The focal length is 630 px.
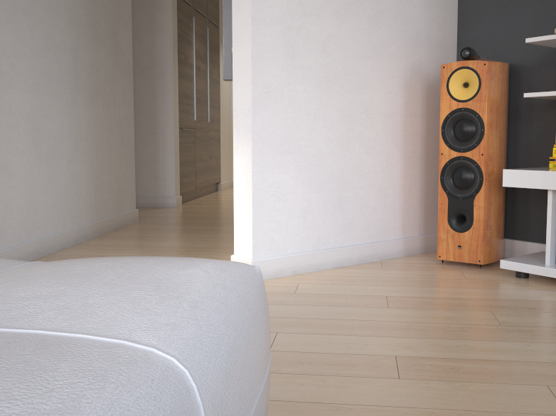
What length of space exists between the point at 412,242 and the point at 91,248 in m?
1.85

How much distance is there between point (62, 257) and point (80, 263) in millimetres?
2581

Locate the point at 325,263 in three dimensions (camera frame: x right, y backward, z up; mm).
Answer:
(235, -3090, -273)

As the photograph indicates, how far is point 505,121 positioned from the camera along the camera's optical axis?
3136 millimetres

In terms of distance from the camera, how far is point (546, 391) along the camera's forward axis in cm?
159

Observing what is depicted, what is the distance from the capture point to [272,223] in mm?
2888

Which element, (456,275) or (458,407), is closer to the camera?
(458,407)

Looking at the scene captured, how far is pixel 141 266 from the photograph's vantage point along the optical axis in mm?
986

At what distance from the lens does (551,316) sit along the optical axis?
2260 mm

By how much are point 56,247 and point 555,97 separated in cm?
276

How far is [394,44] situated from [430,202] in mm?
908

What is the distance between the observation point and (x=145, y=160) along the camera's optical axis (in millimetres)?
5955

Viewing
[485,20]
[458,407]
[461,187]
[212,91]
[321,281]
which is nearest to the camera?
[458,407]

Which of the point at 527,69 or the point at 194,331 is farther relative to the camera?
the point at 527,69

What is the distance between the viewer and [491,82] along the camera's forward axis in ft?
9.84

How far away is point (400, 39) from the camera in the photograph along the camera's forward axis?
3299mm

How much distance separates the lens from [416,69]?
11.1 feet

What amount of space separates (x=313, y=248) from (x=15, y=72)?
174 cm

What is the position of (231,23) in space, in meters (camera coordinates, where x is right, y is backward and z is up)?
(-0.21, -2.89, 0.85)

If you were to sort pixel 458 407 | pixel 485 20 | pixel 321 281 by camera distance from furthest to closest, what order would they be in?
1. pixel 485 20
2. pixel 321 281
3. pixel 458 407

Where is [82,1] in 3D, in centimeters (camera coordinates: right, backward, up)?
(-122, -393, 129)

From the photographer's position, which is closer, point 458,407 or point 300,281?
point 458,407

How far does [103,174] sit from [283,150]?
1.85 m
